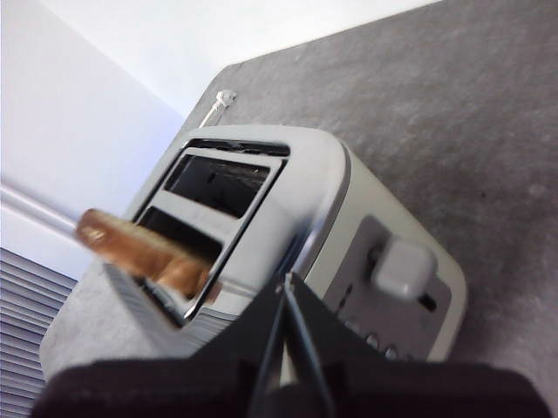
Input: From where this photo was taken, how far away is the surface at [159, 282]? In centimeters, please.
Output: 23.1cm
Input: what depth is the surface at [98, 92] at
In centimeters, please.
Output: 130.7cm
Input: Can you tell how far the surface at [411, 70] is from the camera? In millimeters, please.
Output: 506mm
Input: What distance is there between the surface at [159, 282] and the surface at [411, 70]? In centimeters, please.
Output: 42.2cm
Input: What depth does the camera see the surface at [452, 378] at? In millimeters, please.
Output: 55mm
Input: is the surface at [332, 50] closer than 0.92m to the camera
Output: yes
